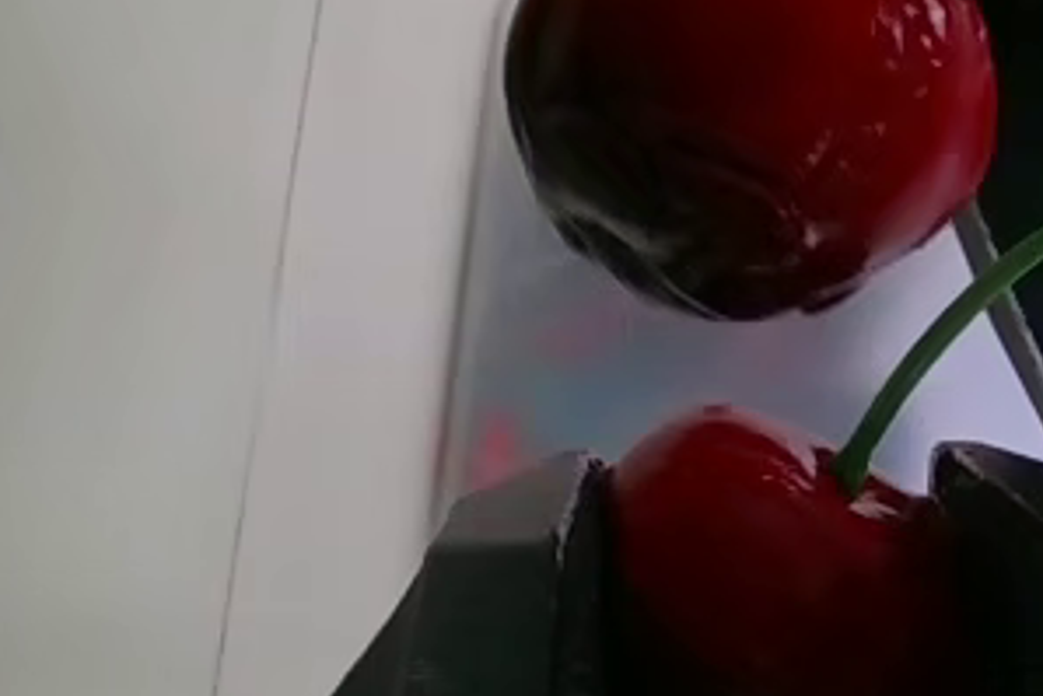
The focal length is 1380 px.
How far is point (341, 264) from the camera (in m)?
0.37
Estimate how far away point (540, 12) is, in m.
0.09
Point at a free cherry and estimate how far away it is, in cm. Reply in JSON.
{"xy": [743, 78], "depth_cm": 8.8}
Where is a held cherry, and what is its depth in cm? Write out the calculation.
Pixel: (789, 638)
Edges: (624, 627), (957, 627)
Apparent size = 957 − 624 = 333 px
Physical size ≈ 2.2 cm
Depth = focal length × physical size ÷ apparent size = 1380 × 2.2 ÷ 333 = 9.1 cm
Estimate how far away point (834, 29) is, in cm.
8.8
